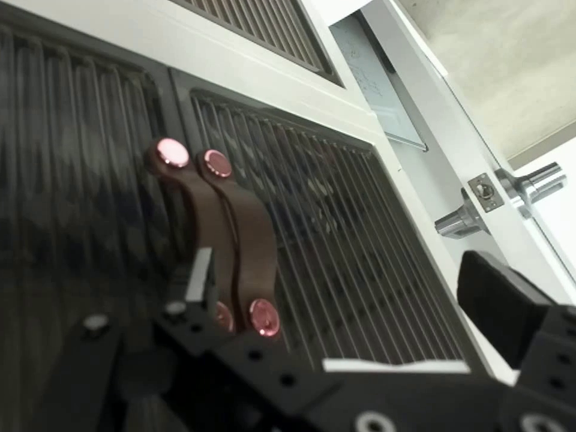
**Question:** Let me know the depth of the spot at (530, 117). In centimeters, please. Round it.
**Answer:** Roughly 283 cm from the viewpoint.

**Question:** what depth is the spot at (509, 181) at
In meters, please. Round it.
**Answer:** Maybe 0.70 m.

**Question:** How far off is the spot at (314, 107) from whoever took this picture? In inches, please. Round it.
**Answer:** It's roughly 13 in from the lens.

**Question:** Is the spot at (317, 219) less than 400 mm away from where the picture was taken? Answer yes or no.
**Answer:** Yes.

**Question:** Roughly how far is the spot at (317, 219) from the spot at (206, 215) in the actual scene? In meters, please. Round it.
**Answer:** Roughly 0.11 m in a straight line.

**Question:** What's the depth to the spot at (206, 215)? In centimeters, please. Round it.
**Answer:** It's about 18 cm away.

